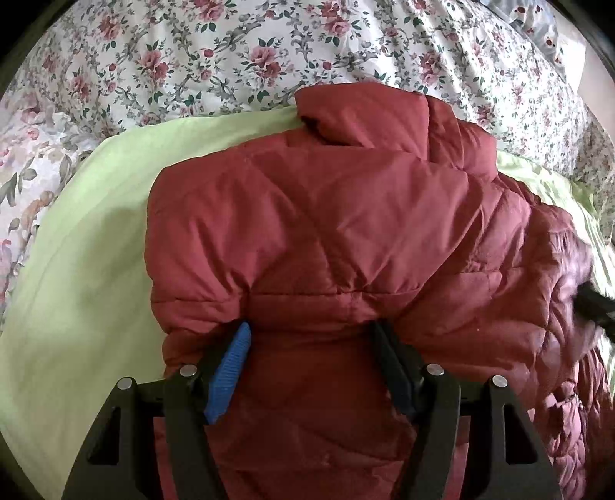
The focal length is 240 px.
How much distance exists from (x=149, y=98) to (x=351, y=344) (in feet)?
1.291

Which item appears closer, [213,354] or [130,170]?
[213,354]

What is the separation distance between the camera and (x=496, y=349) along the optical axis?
0.303 ft

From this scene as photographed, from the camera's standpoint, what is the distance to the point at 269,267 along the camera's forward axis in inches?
4.24

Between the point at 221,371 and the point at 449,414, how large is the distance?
0.078 metres

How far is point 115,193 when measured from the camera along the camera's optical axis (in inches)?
8.07

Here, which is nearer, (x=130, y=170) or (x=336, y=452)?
(x=336, y=452)

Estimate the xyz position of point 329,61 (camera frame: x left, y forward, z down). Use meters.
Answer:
(-0.027, 0.239, -0.263)

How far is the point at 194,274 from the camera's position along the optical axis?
0.104m

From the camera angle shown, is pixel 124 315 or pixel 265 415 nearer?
pixel 265 415

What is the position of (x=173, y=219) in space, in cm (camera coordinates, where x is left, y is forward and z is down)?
(7.1, 11.0, -2.0)

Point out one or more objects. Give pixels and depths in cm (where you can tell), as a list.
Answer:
- dark red puffer jacket (327, 231): 10.6 cm
- light green sheet (77, 289)
- floral quilt (231, 58)

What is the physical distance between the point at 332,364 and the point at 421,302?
0.172 feet

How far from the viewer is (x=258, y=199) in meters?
0.112

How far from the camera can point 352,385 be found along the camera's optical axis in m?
0.094

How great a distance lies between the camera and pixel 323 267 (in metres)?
0.104

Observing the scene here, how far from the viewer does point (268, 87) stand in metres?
0.265

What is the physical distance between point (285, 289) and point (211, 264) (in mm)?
38
